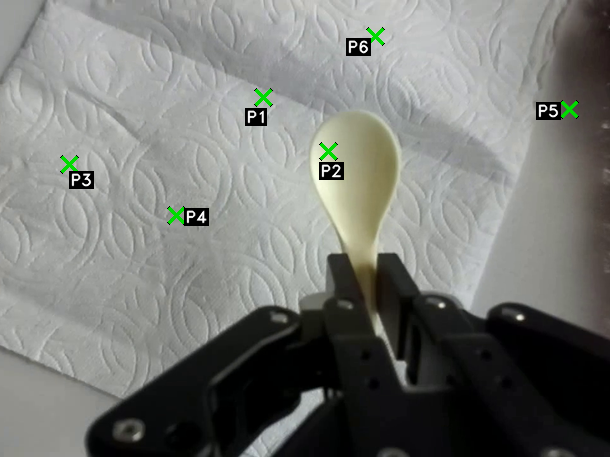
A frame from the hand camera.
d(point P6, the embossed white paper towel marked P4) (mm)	147
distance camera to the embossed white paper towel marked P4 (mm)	236
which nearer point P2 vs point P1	point P2
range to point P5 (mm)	266
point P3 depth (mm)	236
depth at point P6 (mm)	263
